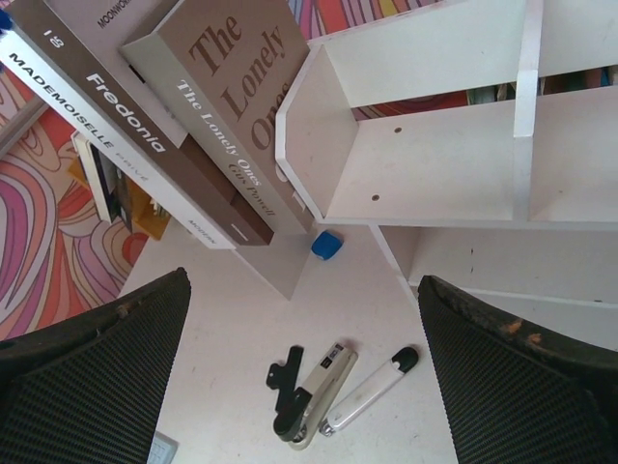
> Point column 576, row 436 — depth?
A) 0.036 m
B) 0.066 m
B) 0.066 m
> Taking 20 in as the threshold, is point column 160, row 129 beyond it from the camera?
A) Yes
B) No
B) No
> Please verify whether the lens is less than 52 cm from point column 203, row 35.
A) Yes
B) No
A) Yes
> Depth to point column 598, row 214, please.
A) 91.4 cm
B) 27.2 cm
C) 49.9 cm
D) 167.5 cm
B) 27.2 cm
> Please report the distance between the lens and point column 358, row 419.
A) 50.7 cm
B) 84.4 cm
A) 50.7 cm
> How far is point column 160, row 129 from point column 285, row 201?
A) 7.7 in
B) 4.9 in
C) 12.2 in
B) 4.9 in
